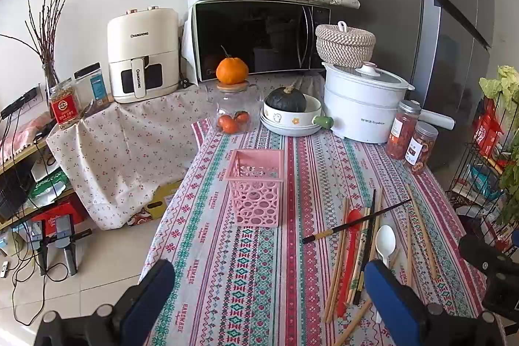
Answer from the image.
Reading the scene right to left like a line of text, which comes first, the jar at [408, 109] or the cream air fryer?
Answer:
the jar
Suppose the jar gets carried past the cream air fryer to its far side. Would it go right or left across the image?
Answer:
left
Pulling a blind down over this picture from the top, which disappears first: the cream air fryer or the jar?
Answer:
the cream air fryer
